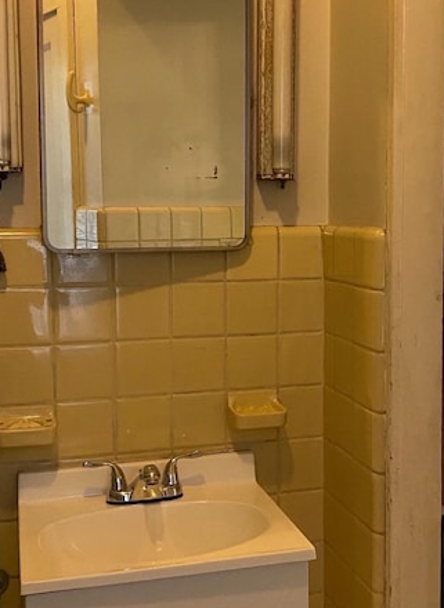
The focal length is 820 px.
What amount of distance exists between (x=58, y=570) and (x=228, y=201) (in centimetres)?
79

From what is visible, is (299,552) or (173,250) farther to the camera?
(173,250)

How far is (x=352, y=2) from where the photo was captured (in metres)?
1.62

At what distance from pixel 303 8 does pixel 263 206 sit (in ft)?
1.39

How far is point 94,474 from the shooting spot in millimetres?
1672

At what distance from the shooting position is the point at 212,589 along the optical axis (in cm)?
135

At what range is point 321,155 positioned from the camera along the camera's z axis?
1.77 metres

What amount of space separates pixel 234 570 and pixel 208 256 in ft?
2.14

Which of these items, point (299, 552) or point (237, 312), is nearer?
point (299, 552)

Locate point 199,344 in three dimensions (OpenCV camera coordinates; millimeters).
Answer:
(-45, 85, 1729)

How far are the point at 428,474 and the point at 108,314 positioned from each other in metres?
0.70

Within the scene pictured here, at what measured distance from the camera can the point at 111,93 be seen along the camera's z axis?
64.1 inches

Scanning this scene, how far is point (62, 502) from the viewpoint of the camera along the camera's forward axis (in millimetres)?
1639

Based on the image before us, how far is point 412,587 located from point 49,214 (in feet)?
3.25

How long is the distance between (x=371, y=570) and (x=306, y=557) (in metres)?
0.25

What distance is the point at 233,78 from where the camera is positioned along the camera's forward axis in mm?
1693

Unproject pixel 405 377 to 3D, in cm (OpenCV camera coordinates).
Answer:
(34, 14, 150)

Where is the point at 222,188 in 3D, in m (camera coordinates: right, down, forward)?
(0.00, -0.24, 1.70)

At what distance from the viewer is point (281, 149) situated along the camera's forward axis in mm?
1694

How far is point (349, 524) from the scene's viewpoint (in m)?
1.68
